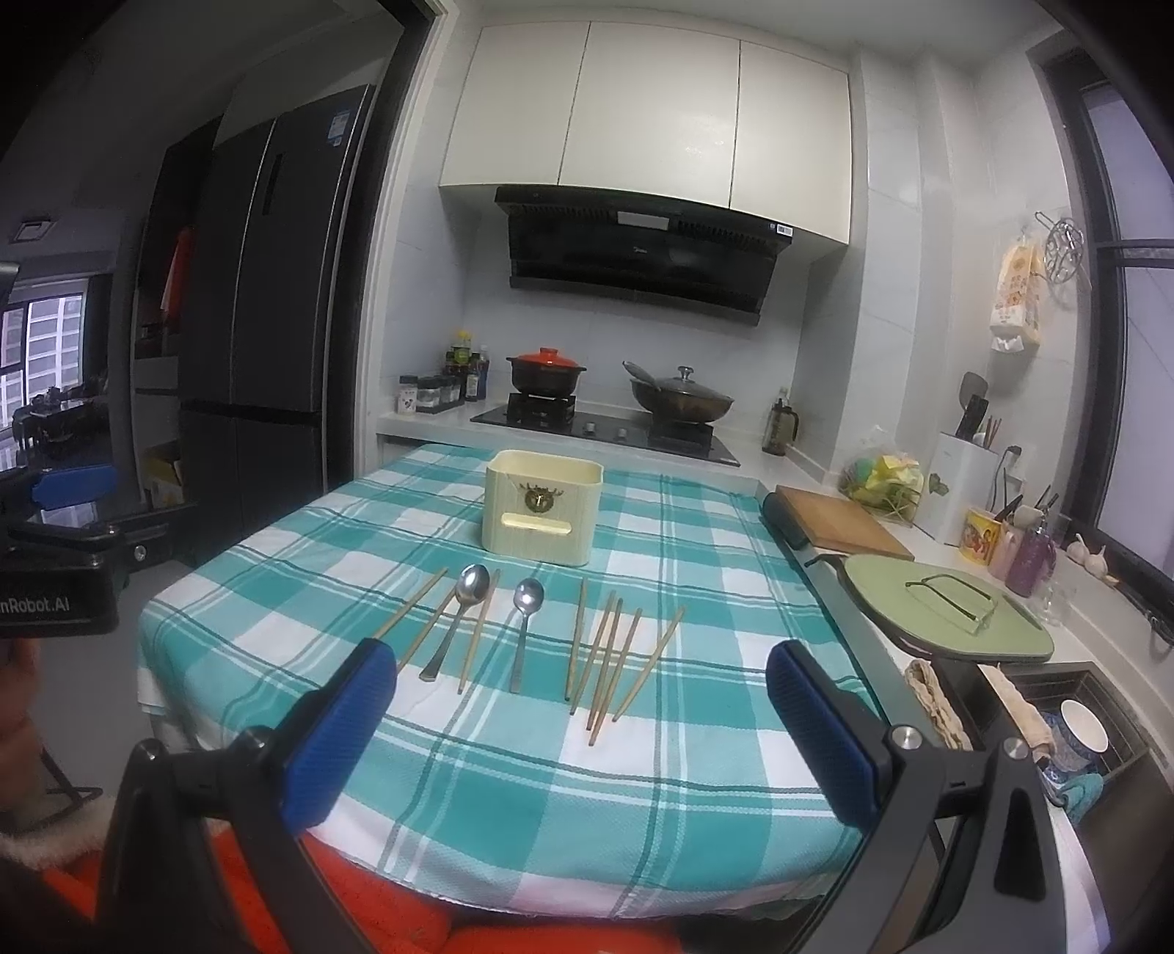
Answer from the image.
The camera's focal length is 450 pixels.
The estimated depth of the stove at <548, 415> from the camera is 52 inches.
In terms of distance to the camera, between the teal checked cloth and the wooden cutting board at <841, 525> the larger belongs to the wooden cutting board.
The segment joining the stove at <548, 415> and the teal checked cloth at <483, 800> has a length of 46 inches.
For the cream utensil holder at <540, 498>, the width is 6 inches.
